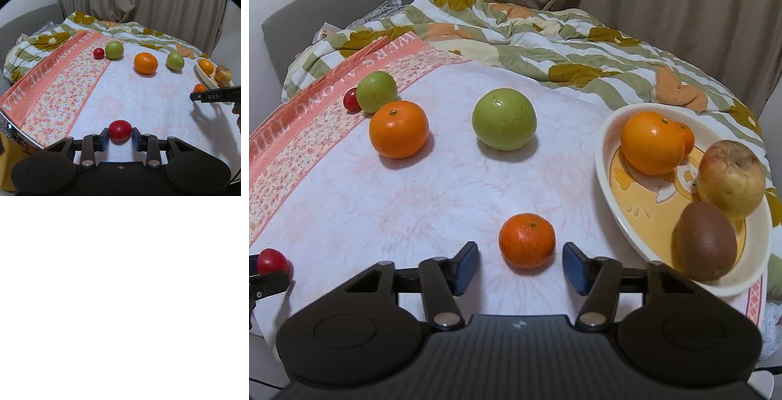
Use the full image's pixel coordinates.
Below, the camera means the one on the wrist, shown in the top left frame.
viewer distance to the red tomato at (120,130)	0.143m.
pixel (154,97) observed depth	0.224m.
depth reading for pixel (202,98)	0.163m.
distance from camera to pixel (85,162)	0.063m.
